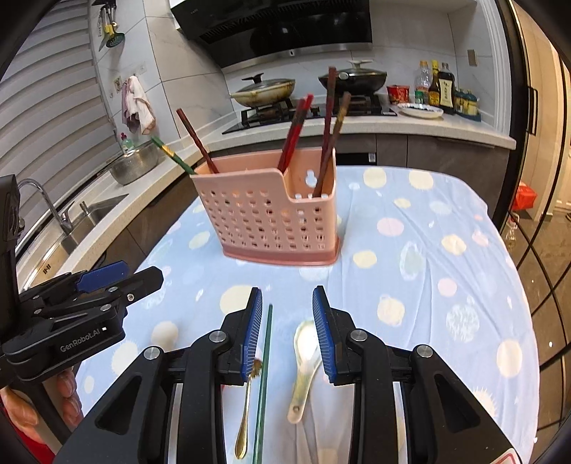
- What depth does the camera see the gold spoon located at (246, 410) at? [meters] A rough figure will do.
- I'd estimate 0.17 meters.
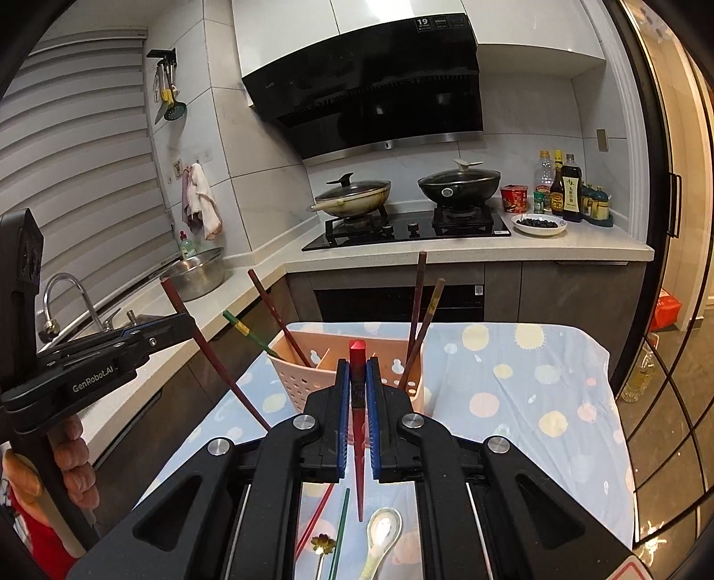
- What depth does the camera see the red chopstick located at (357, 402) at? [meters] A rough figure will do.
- I'd estimate 0.12 meters.
